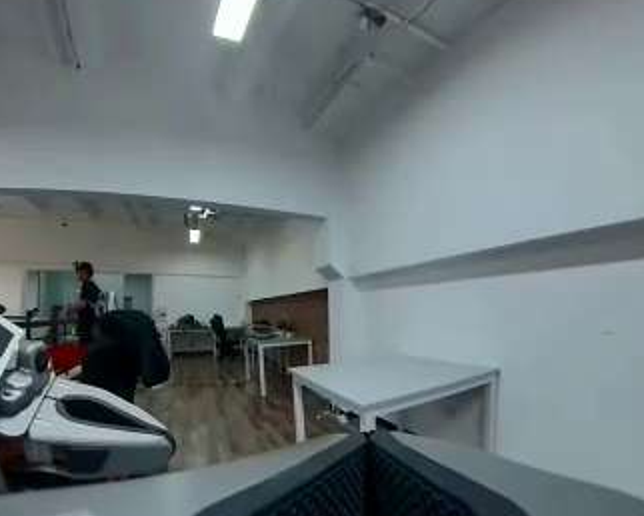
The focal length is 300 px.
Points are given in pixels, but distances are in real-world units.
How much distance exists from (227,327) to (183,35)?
215.76 inches

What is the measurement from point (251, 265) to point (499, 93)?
18.664 ft

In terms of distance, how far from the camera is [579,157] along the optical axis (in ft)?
3.58

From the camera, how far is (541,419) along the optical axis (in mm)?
1260

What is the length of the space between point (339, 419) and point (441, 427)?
4.157 ft

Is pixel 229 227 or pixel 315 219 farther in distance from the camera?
pixel 229 227

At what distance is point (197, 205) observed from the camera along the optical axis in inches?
113.47

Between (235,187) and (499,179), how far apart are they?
232.5 centimetres

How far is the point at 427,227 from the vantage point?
2.09 meters

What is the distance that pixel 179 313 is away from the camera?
621.4 cm

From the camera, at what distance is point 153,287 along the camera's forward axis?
241.69 inches

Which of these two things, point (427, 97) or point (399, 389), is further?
point (427, 97)

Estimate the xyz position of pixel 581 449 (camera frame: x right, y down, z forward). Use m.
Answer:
(1.305, 0.981, 1.012)

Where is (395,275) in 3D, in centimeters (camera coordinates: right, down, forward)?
(65.3, 14.9, 264.0)

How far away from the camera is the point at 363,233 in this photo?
2.91 m

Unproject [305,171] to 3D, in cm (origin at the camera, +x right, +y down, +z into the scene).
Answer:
(-19.5, -94.1, 325.0)

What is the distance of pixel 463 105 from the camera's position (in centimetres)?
180.4

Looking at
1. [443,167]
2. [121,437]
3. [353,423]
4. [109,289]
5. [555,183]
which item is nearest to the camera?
[121,437]

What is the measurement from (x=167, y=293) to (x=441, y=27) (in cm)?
643.7

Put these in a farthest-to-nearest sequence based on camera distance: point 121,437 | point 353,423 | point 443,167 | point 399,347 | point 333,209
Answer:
point 333,209 → point 353,423 → point 399,347 → point 443,167 → point 121,437

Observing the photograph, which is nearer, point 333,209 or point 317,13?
point 317,13

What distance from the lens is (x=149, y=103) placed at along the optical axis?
2650mm

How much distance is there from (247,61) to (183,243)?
4.56m
